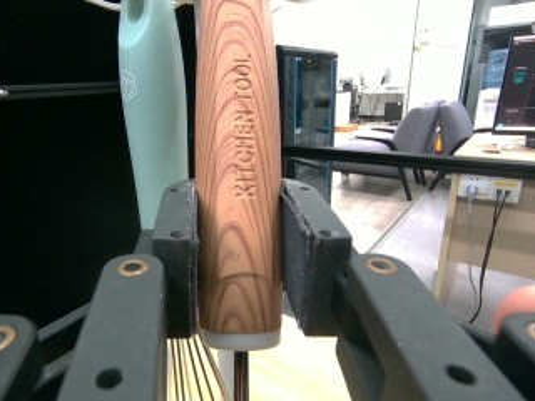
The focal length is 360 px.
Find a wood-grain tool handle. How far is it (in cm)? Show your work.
Position in the image: (238, 146)
Edge pixels: (196, 167), (280, 167)
Size in pixels = 280 - 196 = 84 px
Physical size ~ 2.3 cm
Depth = focal length * physical size / size in pixels = 360 * 2.3 / 84 = 9.9 cm
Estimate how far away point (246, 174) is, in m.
0.095
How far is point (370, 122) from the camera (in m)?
4.222
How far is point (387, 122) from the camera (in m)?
4.109
